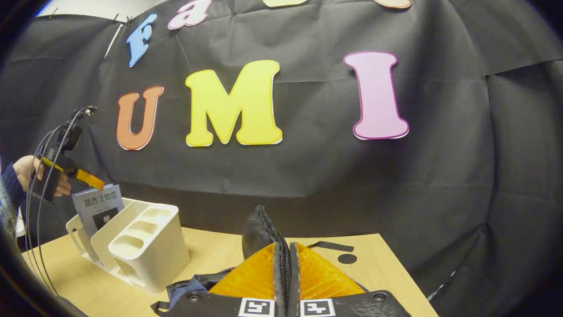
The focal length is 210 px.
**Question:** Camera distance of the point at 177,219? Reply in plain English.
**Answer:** Its depth is about 457 millimetres.

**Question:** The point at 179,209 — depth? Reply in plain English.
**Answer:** Approximately 709 millimetres.

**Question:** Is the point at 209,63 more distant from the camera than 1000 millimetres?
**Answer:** no

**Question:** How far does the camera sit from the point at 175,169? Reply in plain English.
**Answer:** Approximately 692 millimetres.

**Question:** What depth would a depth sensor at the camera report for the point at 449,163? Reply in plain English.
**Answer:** Depth: 485 millimetres.

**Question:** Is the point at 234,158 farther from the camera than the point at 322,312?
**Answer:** yes

